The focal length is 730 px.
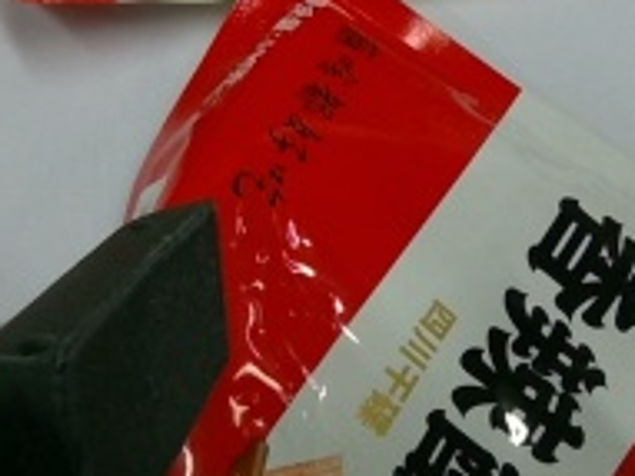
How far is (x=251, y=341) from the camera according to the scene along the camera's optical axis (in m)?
0.12

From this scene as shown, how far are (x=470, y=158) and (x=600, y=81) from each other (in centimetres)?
5.8

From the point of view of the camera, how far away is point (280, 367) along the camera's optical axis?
0.12 m

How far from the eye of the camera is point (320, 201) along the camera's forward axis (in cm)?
13.1

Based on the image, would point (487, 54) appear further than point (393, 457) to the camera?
Yes

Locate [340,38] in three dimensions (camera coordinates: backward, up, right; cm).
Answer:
(-15.4, 4.3, 0.5)

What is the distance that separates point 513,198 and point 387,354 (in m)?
0.04

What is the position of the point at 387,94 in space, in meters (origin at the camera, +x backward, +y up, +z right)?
(-0.146, 0.029, 0.014)

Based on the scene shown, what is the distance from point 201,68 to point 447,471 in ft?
0.32

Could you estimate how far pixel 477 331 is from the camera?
0.13 meters

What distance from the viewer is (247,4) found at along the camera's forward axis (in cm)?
16.4

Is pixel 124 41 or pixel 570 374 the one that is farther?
pixel 124 41

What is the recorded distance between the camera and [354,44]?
15.4 cm

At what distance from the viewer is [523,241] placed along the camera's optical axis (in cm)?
14.1

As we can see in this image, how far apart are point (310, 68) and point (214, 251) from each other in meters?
0.06

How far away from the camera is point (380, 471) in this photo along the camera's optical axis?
0.392 ft

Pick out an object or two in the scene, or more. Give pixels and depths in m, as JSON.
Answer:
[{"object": "red-and-white plastic packet", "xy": [533, 341], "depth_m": 0.135}]
